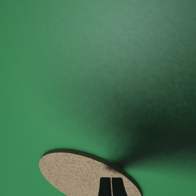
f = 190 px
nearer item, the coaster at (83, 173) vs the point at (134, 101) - the point at (134, 101)
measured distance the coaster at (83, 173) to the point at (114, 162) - 3.7 centimetres
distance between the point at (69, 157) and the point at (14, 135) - 5.7 centimetres
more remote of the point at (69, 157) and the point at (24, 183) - the point at (24, 183)
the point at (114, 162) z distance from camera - 14.7 centimetres
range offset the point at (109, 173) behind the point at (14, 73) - 3.5 centimetres
